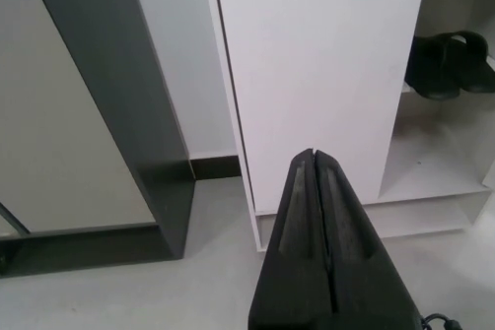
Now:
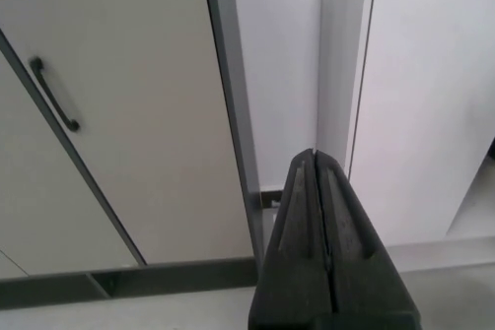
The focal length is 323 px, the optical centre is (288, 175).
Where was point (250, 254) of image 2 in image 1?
[151, 220]
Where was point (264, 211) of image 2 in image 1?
[198, 183]
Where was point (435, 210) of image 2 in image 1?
[358, 161]
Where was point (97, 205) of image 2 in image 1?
out of view
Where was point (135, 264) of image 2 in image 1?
[15, 232]
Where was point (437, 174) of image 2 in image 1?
[349, 112]
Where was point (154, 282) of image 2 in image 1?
[56, 258]
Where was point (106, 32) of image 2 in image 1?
out of view
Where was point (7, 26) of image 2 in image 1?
out of view
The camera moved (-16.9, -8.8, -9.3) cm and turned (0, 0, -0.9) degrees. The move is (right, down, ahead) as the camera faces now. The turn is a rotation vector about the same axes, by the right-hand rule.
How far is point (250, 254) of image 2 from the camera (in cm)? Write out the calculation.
Same point in image 1: (151, 220)
Lens distortion: small
Corrected for the turn = (151, 220) rotated by (0, 0, 0.9) degrees = (150, 218)
Shift in x = 150 − 250 = -100 px
Pixels from centre = 150 − 288 = -138 px
Depth = (focal length × move right − pixels from centre × move ahead) ÷ shift = (323 × (-16.9) − (-138) × (-9.3)) ÷ (-100) = (-5458.7 − 1283.4) ÷ (-100) = -6742.1 ÷ (-100) = 67.4 cm
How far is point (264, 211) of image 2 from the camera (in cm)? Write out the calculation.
Same point in image 1: (198, 183)
Lens distortion: small
Corrected for the turn = (198, 183) rotated by (0, 0, 0.9) degrees = (198, 182)
Shift in x = 198 − 264 = -66 px
Pixels from centre = 198 − 288 = -90 px
Depth = (focal length × move right − pixels from centre × move ahead) ÷ shift = (323 × (-16.9) − (-90) × (-9.3)) ÷ (-66) = (-5458.7 − 837) ÷ (-66) = -6295.7 ÷ (-66) = 95.4 cm
